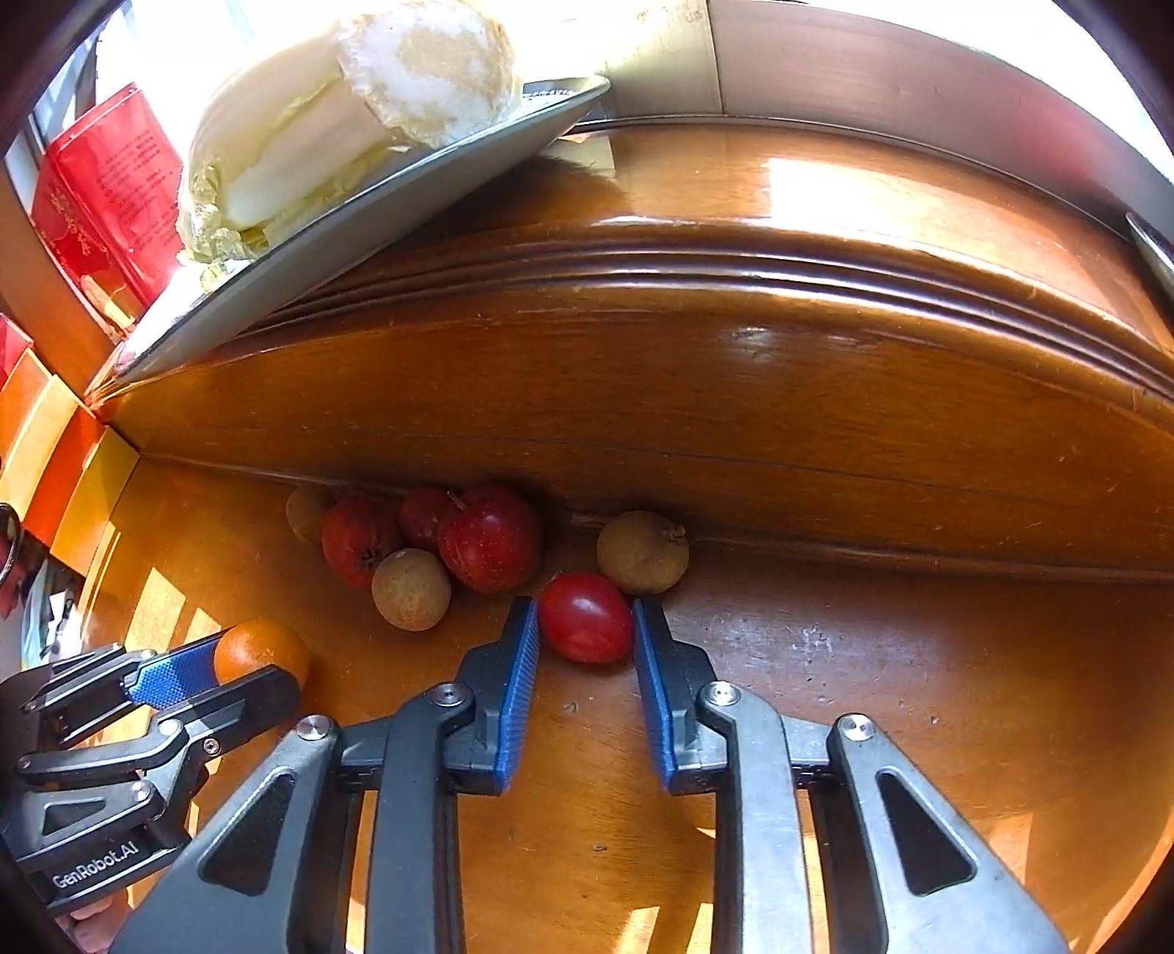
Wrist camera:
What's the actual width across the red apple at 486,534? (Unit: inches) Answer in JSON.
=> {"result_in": 1.2}
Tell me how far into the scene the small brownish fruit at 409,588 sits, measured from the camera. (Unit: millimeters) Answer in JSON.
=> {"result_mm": 125}
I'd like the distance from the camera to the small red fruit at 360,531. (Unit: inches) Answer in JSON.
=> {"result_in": 5.4}
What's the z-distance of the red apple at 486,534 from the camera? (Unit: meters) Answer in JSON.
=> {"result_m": 0.125}
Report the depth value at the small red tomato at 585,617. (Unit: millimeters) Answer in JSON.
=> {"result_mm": 113}
